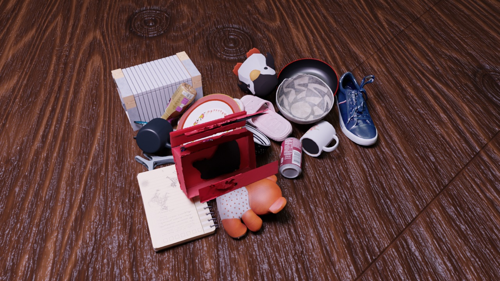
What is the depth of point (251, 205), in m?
0.891
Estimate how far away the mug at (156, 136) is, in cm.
106.0
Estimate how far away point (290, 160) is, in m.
1.015
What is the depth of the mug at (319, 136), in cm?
108.3
